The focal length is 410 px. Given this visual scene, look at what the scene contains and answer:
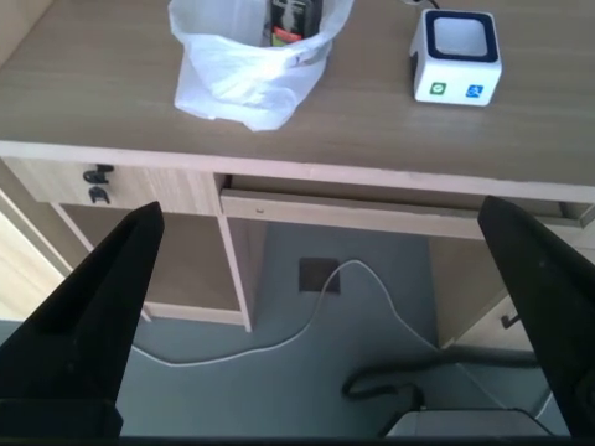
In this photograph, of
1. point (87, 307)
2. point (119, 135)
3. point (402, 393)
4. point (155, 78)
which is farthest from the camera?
point (402, 393)

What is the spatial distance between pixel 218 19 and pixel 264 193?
25.1 cm

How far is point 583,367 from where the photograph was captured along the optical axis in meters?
0.088

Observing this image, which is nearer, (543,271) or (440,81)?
(543,271)

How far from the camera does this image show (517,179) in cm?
46.1

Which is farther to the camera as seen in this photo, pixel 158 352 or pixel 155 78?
pixel 158 352

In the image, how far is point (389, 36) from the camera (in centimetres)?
61.4

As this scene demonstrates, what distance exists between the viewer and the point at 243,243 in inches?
31.42

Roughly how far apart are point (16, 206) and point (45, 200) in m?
0.045

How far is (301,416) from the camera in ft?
3.082

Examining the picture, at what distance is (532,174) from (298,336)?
0.723 meters

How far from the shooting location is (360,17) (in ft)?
2.114

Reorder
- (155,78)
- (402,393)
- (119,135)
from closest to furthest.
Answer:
(119,135) → (155,78) → (402,393)

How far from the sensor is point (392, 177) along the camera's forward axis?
1.541 feet

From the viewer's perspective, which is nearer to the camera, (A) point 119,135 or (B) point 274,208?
(A) point 119,135

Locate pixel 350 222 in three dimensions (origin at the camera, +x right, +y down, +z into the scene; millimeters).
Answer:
(72, 0, 584)

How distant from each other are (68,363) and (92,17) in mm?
696

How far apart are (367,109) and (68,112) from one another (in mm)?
368

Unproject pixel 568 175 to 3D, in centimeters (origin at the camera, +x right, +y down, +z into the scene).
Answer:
(29.5, -5.2, 46.7)

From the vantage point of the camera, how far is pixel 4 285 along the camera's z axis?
31.53 inches

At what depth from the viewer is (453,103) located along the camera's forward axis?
520 millimetres

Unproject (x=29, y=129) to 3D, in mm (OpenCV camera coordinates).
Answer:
(-320, -111, 483)

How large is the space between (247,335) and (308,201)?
0.601 metres
